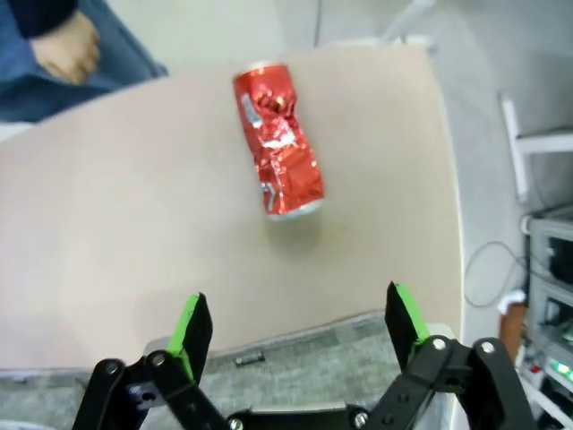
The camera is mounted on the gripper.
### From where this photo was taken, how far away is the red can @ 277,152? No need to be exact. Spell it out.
Twenty-six centimetres

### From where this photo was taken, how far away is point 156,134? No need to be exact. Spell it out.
Twenty-nine centimetres

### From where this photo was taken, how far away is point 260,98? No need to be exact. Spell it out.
Twenty-five centimetres

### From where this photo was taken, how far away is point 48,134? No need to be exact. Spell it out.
Twenty-eight centimetres

